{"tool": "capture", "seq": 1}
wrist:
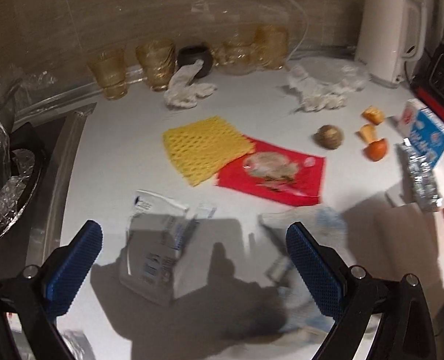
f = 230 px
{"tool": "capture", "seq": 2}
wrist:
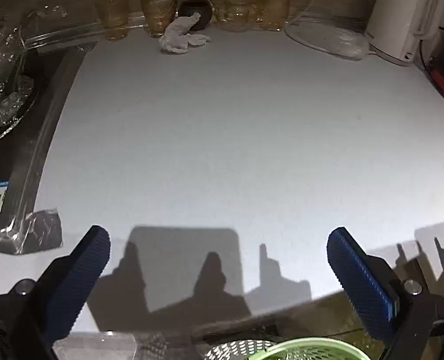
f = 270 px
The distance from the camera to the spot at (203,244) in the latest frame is 23.8cm.
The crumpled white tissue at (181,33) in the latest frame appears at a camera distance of 44.8cm.
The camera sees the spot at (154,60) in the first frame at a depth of 34.2cm.
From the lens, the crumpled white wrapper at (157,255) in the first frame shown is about 16.3cm away.
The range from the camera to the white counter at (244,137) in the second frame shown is 32.1cm.
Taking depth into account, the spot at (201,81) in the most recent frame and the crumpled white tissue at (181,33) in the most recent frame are 14.5cm apart.
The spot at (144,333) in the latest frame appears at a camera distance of 18.7cm.
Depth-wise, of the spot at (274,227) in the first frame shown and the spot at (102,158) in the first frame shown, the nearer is the spot at (274,227) in the first frame shown.
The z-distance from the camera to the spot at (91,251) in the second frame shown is 9.0cm.
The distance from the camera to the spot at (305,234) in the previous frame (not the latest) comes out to 10.3cm.
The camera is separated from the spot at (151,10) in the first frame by 33.0cm.
